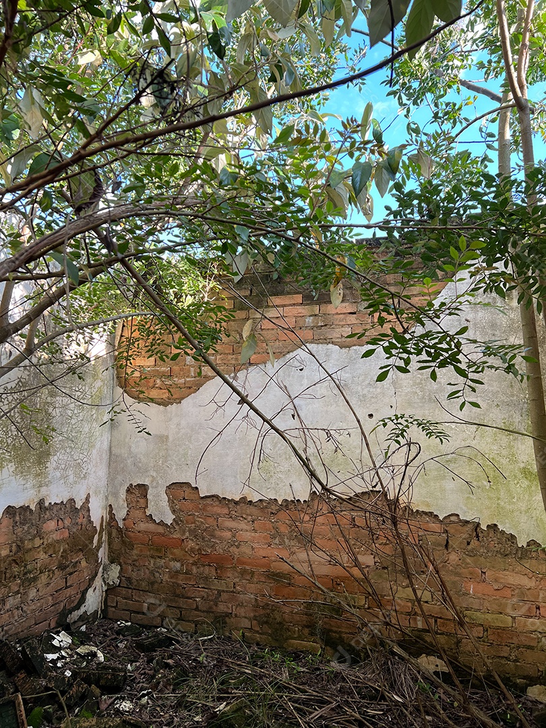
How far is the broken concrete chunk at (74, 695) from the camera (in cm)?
244.7
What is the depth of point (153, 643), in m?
3.035
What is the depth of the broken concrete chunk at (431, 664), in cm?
267.6
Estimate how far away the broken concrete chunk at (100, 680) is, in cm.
260.2
